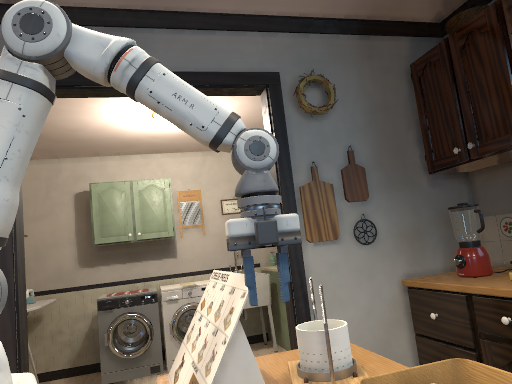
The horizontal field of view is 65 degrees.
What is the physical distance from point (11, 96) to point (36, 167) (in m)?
4.664

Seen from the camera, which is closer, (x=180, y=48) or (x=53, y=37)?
(x=53, y=37)

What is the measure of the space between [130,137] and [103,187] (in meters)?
0.698

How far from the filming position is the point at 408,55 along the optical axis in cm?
255.3

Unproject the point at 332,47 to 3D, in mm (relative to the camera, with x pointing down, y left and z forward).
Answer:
(-868, -460, 2418)

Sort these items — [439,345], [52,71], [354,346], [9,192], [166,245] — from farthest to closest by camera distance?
[166,245], [439,345], [354,346], [52,71], [9,192]

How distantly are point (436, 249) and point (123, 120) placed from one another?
9.332 ft

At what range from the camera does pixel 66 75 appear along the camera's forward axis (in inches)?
25.79

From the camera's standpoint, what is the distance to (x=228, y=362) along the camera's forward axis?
2.577ft

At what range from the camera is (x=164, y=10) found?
2.131m

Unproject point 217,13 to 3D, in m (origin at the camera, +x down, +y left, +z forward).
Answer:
(-0.979, 0.211, 2.206)

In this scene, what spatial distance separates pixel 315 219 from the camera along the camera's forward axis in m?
2.198

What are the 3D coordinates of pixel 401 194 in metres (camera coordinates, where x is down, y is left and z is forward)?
(0.015, -0.861, 2.380)

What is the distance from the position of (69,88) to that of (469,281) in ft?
7.082

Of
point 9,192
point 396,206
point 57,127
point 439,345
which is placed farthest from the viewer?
point 57,127

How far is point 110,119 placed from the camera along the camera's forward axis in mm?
3664

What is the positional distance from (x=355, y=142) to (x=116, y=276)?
3487mm

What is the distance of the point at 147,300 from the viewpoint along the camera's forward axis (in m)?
4.200

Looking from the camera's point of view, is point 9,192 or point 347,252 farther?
point 347,252

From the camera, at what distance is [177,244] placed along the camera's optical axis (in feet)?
16.258

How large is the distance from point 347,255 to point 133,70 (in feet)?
6.044

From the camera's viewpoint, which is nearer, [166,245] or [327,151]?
[327,151]

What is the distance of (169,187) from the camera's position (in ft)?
15.440
